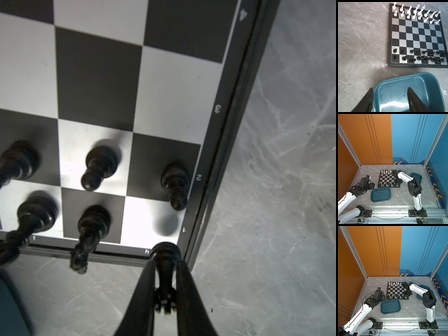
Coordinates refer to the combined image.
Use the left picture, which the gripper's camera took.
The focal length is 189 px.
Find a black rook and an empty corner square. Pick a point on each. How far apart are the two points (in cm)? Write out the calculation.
Black rook: at (164, 251), depth ≈ 9.9 cm
Empty corner square: at (153, 221), depth ≈ 11.6 cm
Difference in the image plane ≈ 1.2 cm
Depth difference = 11.6 - 9.9 = 1.7 cm
Distance = sqrt(difference in the image plane^2 + depth difference^2) = sqrt(1.2^2 + 1.7^2) = 2.1 cm
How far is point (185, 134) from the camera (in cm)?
9.5
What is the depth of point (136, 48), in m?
0.08
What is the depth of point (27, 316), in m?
0.18
